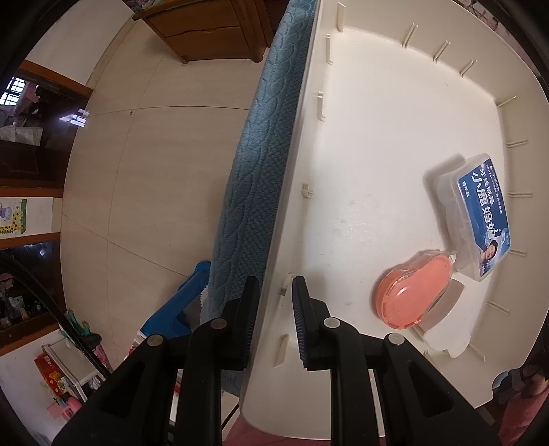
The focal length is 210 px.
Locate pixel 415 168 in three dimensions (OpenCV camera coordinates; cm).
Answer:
(11.2, -4.9, 13.7)

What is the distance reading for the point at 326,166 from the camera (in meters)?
0.15

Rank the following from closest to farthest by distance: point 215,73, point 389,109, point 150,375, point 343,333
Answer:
1. point 150,375
2. point 343,333
3. point 389,109
4. point 215,73

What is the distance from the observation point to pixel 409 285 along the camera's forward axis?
13.0 cm

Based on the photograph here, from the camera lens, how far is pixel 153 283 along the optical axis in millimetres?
1004

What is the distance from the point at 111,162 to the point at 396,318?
4.924ft

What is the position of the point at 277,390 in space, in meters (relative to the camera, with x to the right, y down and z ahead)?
(0.001, 0.157, 0.163)

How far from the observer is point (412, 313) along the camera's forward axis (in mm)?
131

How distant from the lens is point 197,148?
3.052 feet

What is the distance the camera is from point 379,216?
0.14m

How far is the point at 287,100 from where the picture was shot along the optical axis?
15.1 centimetres

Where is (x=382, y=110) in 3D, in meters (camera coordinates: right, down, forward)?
(0.088, -0.099, 0.137)

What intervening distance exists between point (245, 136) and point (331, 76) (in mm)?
92

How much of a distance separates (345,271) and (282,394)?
141 millimetres

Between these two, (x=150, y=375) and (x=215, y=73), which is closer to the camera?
(x=150, y=375)

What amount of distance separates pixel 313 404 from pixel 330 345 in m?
0.17

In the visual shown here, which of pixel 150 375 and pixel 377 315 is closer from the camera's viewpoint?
pixel 150 375

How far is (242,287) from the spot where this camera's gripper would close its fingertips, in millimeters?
49

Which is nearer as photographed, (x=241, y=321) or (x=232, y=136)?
(x=241, y=321)

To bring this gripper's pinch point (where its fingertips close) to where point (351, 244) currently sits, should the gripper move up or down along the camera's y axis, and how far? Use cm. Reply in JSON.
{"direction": "up", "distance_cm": 2.4}

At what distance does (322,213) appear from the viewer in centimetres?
15.0

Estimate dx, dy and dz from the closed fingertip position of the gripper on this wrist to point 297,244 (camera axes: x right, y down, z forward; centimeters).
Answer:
(1.6, -2.4, 2.2)

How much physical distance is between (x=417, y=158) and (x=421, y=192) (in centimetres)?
2.8

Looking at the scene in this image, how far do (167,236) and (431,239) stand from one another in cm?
107.7

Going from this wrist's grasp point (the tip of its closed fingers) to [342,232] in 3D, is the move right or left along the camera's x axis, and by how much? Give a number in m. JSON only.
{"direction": "right", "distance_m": 0.050}

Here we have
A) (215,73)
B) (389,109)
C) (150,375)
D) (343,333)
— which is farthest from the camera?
(215,73)

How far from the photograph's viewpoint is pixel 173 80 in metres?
0.92
